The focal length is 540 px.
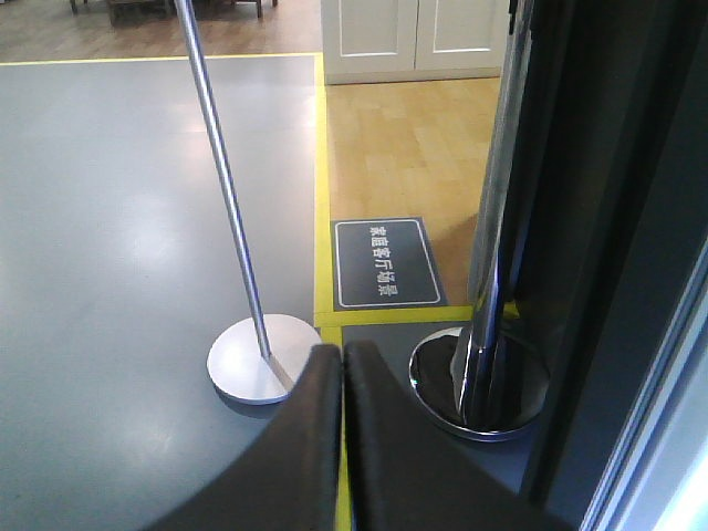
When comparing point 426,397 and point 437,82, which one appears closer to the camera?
point 426,397

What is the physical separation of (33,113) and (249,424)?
2321mm

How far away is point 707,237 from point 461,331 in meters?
1.009

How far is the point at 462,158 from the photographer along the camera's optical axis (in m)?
2.172

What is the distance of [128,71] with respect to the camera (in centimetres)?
322.0

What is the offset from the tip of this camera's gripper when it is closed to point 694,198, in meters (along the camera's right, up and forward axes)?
(0.187, 0.053, 0.172)

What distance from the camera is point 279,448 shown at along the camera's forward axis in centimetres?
7.7

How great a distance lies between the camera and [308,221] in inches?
72.49

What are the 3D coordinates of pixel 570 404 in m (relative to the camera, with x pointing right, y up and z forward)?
(0.177, -0.125, 0.426)

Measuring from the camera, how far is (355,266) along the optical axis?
1631mm

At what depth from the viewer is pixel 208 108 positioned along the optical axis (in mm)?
933

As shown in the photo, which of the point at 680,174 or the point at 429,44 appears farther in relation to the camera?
the point at 429,44

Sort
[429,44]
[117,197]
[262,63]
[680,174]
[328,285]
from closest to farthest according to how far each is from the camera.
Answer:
[680,174] → [328,285] → [117,197] → [429,44] → [262,63]

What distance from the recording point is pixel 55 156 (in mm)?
2338

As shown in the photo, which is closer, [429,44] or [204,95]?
[204,95]

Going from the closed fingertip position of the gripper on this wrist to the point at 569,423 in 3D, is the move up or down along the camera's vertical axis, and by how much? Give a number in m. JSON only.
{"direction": "down", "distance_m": 0.110}

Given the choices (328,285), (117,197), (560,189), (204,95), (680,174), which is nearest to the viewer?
(680,174)

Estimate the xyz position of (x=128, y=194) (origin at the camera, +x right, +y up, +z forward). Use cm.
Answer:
(-78.7, 17.9, 204.1)

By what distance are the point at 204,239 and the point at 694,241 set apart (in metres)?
1.610

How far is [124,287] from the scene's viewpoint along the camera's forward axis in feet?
5.236

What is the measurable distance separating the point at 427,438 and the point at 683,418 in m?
0.369

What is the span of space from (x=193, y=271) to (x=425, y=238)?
2.364ft

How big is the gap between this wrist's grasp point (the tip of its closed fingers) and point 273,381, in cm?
116.3

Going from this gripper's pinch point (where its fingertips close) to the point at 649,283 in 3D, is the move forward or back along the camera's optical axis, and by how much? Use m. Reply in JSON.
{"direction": "forward", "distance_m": 0.208}

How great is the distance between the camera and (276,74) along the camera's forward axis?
3.079m

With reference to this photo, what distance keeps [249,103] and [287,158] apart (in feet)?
2.190

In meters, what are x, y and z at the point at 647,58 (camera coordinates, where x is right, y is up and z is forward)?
(0.169, 0.102, 0.303)
